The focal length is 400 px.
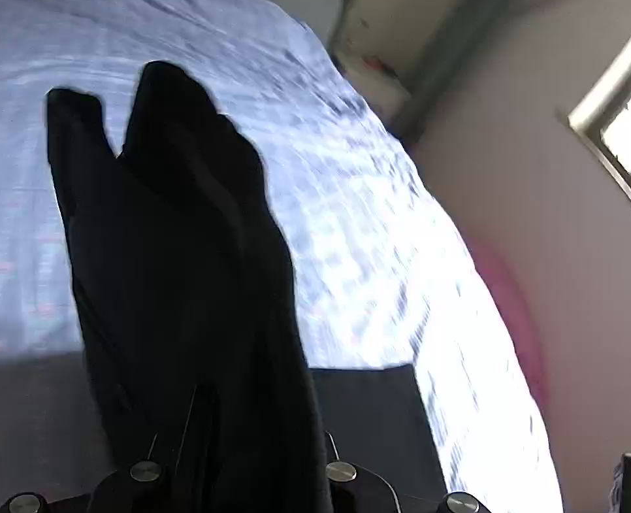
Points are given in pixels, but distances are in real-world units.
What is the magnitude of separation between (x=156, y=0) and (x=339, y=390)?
3.676 ft

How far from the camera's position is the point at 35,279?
0.332m

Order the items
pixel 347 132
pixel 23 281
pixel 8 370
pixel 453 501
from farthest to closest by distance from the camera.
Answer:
pixel 347 132, pixel 23 281, pixel 8 370, pixel 453 501

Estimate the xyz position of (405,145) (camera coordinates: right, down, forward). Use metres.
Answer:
(0.487, -0.581, 2.027)

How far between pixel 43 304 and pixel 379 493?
0.374 meters

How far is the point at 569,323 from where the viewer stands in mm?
1290

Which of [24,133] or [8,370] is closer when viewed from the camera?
[8,370]

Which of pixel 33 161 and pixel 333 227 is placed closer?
pixel 33 161

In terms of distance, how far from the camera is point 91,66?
2.042 feet

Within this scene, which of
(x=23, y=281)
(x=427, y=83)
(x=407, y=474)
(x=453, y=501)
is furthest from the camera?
(x=427, y=83)

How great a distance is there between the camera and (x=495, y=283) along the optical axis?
4.756 feet

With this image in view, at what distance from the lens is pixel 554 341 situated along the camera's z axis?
1328mm

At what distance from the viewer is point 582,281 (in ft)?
4.140

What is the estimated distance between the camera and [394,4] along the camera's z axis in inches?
68.62

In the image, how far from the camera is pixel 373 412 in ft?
1.477

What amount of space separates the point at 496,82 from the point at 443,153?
45.7cm

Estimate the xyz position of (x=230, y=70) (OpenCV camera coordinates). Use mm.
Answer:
(-187, -456, 887)

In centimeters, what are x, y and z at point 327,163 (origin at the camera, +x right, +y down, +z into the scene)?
(2.8, -18.7, 79.9)

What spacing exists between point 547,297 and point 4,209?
64.62 inches

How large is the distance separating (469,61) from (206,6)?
1.275m

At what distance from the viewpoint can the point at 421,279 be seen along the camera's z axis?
2.307ft

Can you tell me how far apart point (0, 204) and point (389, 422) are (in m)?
0.534

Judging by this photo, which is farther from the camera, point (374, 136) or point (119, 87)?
point (374, 136)
